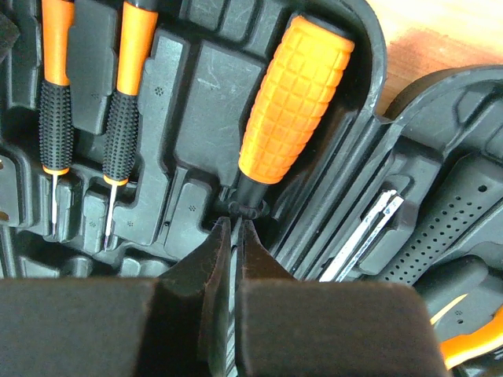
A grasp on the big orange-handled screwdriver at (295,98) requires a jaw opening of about 0.024 metres.
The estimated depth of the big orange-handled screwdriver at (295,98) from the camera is 0.101 metres.
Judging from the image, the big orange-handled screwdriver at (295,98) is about 0.078 metres long.
